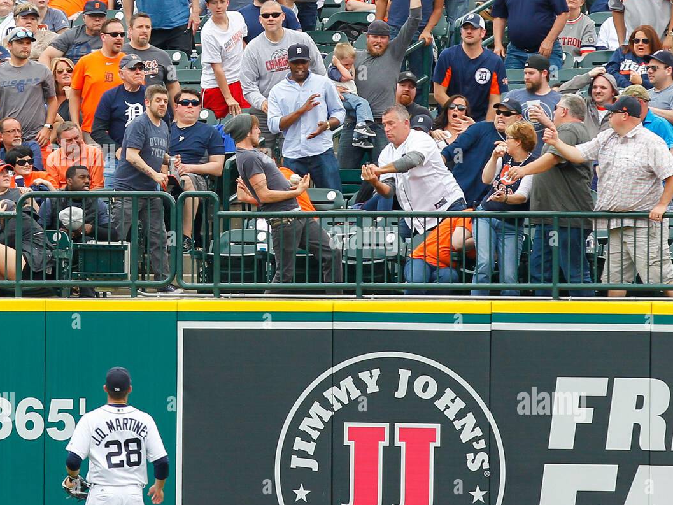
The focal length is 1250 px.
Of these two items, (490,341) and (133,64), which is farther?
(133,64)

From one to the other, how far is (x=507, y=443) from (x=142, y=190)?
355cm

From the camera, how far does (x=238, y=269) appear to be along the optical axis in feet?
29.7

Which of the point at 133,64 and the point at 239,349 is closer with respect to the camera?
the point at 239,349

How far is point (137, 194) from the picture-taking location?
28.9 feet

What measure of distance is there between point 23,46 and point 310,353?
18.2 ft

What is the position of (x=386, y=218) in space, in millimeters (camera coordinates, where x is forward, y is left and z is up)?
(8811, -350, 242)

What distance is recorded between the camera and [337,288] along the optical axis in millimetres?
8890

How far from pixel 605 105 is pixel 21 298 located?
5039mm

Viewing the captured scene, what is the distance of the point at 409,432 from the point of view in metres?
8.82

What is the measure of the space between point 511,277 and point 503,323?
1.18 feet

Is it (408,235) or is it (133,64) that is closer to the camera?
(408,235)

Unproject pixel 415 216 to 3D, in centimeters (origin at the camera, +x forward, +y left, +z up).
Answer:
(869, -55, 25)

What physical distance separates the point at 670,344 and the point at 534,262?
3.65ft

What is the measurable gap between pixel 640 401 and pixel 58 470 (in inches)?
162

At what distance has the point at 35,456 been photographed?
889 cm

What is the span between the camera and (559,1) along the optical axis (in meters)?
13.2

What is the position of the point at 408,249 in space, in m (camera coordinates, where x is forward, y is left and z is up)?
(9.13, -0.53, 0.02)

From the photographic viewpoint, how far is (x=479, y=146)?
33.9 ft

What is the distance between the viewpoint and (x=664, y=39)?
13.5 meters

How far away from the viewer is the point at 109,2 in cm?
1537
